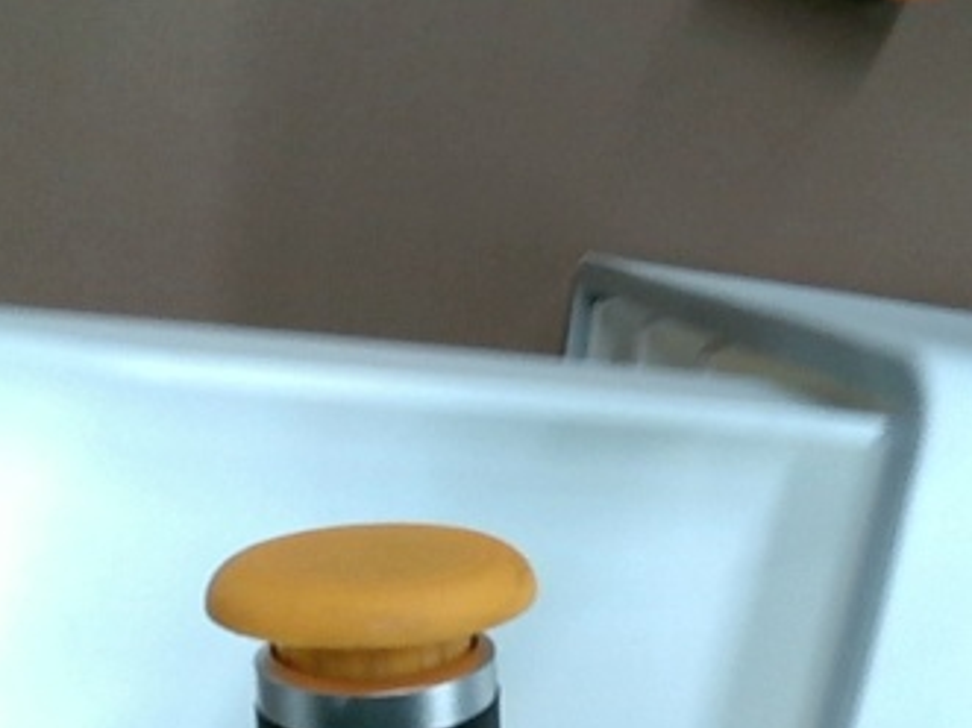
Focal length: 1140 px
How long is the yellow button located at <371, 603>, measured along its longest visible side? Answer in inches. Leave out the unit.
1.6

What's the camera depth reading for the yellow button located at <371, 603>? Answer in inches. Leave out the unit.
5.3

